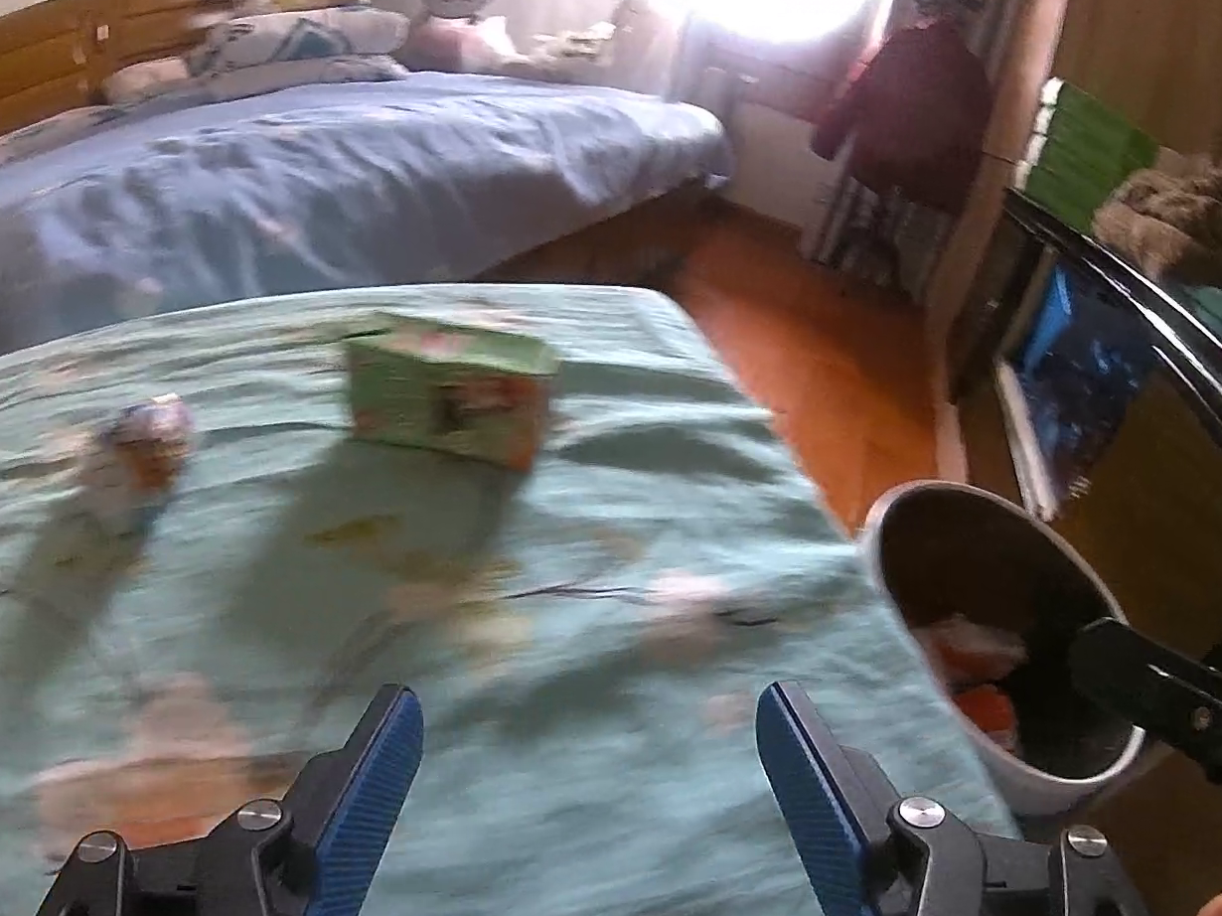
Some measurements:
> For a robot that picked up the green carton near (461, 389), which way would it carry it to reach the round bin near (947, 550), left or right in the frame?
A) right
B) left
A
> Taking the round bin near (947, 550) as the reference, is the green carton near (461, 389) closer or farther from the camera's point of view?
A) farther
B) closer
B
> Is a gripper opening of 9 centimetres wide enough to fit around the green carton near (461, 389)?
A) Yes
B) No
A
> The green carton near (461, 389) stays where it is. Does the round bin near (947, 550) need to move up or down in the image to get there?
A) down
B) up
B
